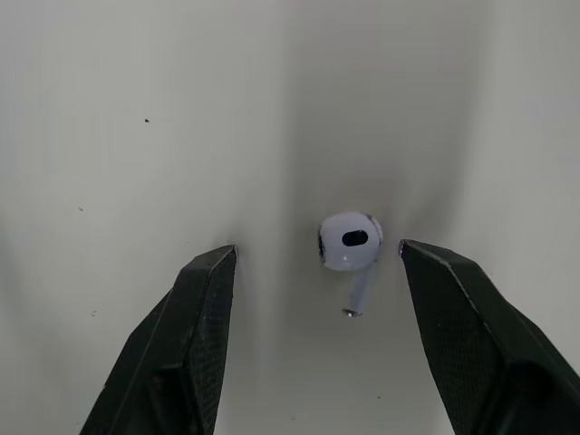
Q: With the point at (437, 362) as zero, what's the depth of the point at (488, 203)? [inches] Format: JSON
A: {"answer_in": 0.8}
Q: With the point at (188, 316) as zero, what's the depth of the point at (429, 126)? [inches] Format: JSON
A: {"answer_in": 1.1}
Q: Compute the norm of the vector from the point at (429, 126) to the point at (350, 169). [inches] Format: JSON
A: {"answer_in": 0.9}
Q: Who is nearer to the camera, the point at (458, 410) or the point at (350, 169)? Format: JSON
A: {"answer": "point at (458, 410)"}
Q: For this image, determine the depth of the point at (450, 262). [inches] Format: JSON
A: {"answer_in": 3.1}
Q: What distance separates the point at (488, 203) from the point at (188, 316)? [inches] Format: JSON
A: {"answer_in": 3.4}
